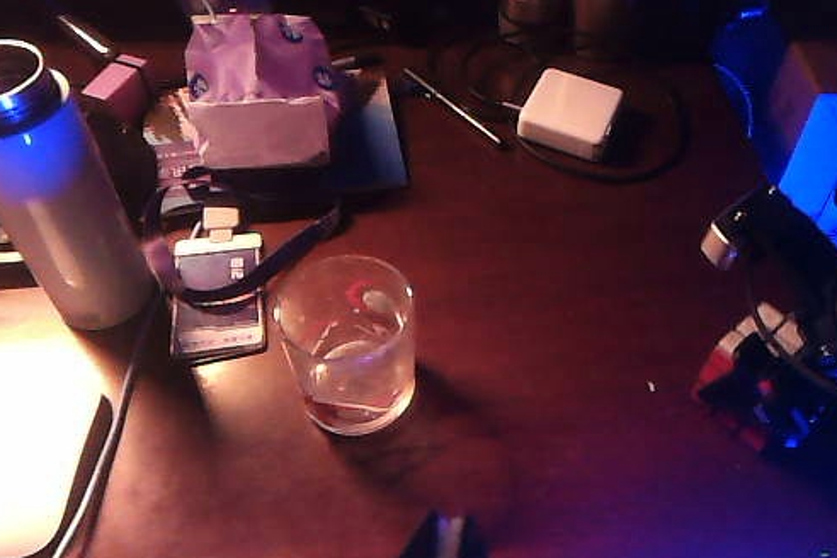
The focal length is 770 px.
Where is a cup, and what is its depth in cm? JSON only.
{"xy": [341, 308], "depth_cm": 50.6}
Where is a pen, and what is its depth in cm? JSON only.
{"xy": [427, 87], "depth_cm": 73.2}
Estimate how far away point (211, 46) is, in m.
0.627
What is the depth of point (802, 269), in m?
0.456
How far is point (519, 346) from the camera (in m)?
0.550
